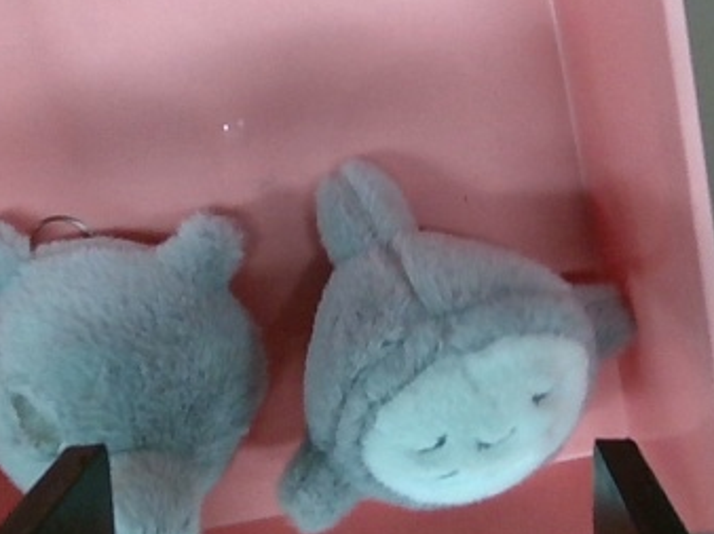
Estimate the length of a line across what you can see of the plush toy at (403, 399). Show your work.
True size ~ 9.1 cm
Endpoints: (343, 517), (484, 242)
Size in the image = sqrt((484 - 343)**2 + (517 - 242)**2) = 309 px
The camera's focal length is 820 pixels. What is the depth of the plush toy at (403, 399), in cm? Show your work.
Depth = focal length * true size / size in the image = 820 * 9.1 / 309 = 24.1 cm
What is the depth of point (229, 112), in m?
0.27
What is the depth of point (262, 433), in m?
0.30
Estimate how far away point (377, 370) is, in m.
0.22
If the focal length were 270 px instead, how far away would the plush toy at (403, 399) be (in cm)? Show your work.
Depth = focal length * true size / size in the image = 270 * 9.1 / 309 = 8.0 cm
